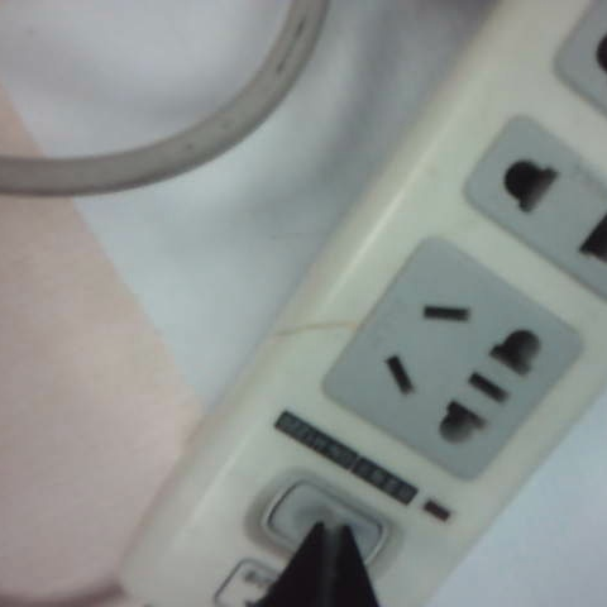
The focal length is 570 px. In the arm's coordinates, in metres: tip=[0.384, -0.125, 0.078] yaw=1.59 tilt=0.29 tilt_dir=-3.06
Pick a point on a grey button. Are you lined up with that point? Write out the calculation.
Grey button: pixel (305, 505)
Going straight down, the gripper lands at: (338, 497)
Gap right in the picture ≈ -0.006 m
Gap up in the picture ≈ -0.002 m
Picture right, in the arm's axes = (cos(yaw), sin(yaw)) = (cos(1.59), sin(1.59)) = (-0.019, 1.000)
Picture up, in the arm's axes = (-sin(yaw), cos(yaw)) = (-1.000, -0.019)
Move = gap right * picture right + gap up * picture up = -0.006 * (-0.019, 1.000) + (-0.002) * (-1.000, -0.019) = (0.002, -0.006) m
Goal = tip + move = (0.384, -0.125) + (0.002, -0.006) = (0.386, -0.131) m
Length of the move = sqrt(0.002^2 + (-0.006)^2) = 0.006 m
Lined up (within 0.02 m)? 0.006 < 0.02, so yes
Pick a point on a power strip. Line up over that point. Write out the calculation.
Power strip: pixel (588, 152)
Going straight down, the gripper lands at: (338, 497)
Gap right in the picture ≈ 0.039 m
Gap up in the picture ≈ 0.062 m
Picture right, in the arm's axes = (cos(yaw), sin(yaw)) = (cos(1.59), sin(1.59)) = (-0.019, 1.000)
Picture up, in the arm's axes = (-sin(yaw), cos(yaw)) = (-1.000, -0.019)
Move = gap right * picture right + gap up * picture up = 0.039 * (-0.019, 1.000) + 0.062 * (-1.000, -0.019) = (-0.063, 0.038) m
Goal = tip + move = (0.384, -0.125) + (-0.063, 0.038) = (0.321, -0.087) m
Length of the move = sqrt((-0.063)^2 + 0.038^2) = 0.074 m
Lined up already (within 0.02 m)? 0.074 >= 0.02, so no
